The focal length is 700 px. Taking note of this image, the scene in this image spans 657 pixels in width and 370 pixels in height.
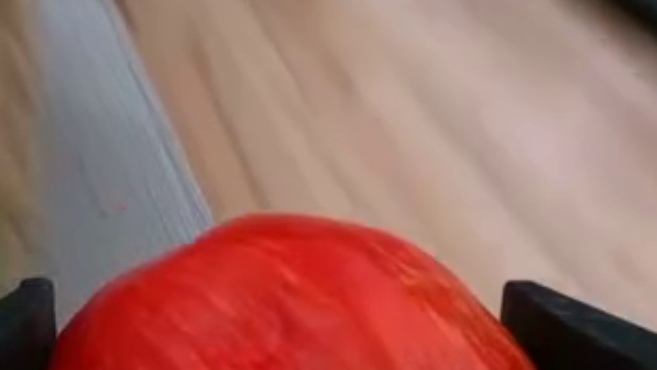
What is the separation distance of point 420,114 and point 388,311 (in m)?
0.244

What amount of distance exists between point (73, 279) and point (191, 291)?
0.567ft

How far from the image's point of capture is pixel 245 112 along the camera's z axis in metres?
0.312

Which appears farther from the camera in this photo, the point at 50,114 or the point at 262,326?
the point at 50,114

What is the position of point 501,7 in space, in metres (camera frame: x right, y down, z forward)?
(0.091, -0.095, 0.390)

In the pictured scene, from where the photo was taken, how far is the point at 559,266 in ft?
0.897

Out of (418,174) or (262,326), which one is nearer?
(262,326)

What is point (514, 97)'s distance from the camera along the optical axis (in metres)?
0.339

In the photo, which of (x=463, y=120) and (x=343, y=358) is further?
(x=463, y=120)

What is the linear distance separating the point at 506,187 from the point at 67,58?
8.30 inches

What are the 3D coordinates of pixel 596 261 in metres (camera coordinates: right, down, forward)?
(0.099, 0.029, 0.277)

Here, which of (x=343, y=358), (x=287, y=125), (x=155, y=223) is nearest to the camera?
(x=343, y=358)

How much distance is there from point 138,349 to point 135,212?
192 millimetres

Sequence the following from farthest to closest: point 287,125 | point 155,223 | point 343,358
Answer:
1. point 287,125
2. point 155,223
3. point 343,358

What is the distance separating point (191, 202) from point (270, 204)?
0.104 feet

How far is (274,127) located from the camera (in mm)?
308

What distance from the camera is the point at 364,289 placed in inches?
3.48

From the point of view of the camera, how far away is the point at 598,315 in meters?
0.098

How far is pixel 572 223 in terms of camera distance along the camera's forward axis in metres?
0.290

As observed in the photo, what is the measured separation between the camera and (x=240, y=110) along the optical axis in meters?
0.313

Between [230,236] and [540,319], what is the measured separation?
0.146 feet

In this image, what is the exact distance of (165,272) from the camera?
0.299 feet

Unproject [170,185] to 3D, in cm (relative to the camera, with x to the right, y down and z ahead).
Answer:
(-6.5, 0.0, 27.7)
